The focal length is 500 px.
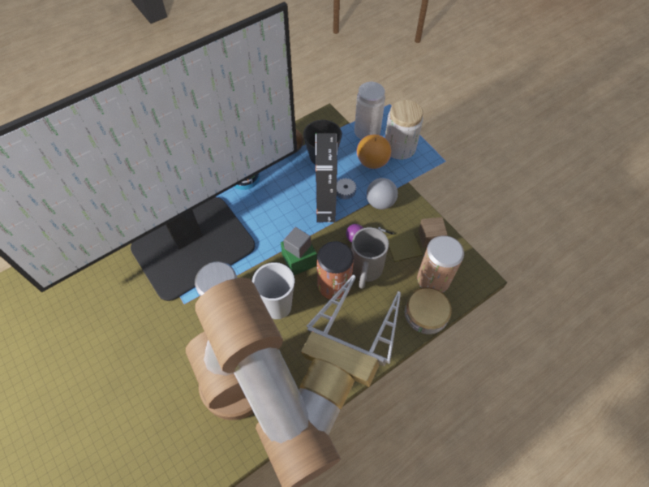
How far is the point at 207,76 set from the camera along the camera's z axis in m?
0.748

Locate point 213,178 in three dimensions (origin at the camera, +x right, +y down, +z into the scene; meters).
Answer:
(-0.204, -0.119, 0.926)

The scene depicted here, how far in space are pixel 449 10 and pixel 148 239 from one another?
2.020 meters

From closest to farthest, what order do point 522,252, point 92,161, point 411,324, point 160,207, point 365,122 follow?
point 92,161 → point 160,207 → point 411,324 → point 365,122 → point 522,252

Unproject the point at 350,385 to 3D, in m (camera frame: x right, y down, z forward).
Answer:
(0.039, 0.215, 0.763)

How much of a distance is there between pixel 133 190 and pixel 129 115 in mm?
149

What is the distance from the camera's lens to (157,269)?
1015 mm

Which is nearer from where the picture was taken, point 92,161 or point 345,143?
point 92,161

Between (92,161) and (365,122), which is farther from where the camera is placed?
(365,122)

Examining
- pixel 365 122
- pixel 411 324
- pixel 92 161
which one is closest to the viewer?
pixel 92 161

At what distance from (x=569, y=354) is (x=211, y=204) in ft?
3.923

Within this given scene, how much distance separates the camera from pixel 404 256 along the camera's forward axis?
40.99 inches

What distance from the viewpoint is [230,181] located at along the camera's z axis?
0.962 meters

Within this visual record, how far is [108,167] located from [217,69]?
0.725 feet

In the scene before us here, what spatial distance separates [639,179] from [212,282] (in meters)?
1.761

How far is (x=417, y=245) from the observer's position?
1054 millimetres

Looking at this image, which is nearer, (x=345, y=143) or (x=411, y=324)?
(x=411, y=324)

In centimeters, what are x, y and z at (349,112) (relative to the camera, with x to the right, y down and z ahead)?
(10.3, -54.4, 209.0)

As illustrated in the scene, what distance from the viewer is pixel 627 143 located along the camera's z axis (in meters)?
2.009

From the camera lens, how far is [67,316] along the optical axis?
0.975 meters

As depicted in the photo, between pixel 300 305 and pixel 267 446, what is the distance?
319 mm

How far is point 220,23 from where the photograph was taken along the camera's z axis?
2378mm

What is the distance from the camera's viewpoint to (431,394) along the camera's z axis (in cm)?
150.8
